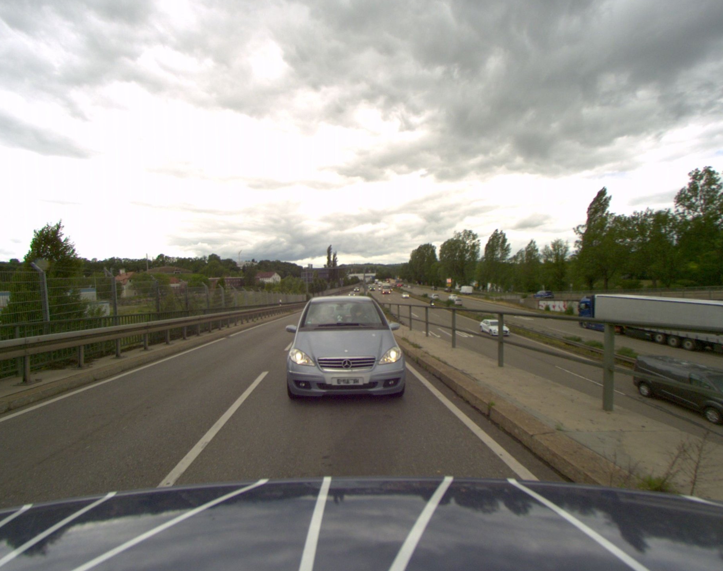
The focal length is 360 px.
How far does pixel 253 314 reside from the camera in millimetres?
21917

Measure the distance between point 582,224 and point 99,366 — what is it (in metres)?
72.4

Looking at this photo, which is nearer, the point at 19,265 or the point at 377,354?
the point at 377,354

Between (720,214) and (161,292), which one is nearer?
(161,292)

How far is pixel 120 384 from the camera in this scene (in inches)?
266

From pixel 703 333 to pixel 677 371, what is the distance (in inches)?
609

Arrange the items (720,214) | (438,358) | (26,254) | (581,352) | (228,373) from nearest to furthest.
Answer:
(228,373) < (438,358) < (26,254) < (581,352) < (720,214)

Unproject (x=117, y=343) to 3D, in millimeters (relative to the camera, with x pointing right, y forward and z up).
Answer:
(-5921, 8030, -1400)

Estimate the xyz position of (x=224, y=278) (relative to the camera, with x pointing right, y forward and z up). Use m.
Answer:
(-10.57, 26.21, 0.54)

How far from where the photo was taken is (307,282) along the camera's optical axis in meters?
66.0

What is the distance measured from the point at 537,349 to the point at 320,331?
2943cm

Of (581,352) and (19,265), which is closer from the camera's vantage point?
(19,265)

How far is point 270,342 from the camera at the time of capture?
13.1 m

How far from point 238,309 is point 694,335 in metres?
35.3

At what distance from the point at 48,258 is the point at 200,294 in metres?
6.59

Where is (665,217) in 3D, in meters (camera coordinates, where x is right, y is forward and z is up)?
(40.96, 54.07, 9.17)

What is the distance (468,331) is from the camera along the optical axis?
40706 mm

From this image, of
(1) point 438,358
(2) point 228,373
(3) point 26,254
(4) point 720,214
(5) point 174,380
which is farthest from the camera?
(4) point 720,214

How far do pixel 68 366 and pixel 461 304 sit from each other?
69033mm

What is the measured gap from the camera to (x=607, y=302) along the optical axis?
41.3m

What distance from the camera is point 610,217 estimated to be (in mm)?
62374

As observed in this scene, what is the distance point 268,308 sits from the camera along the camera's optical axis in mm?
26965

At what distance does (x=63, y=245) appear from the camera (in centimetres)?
1033
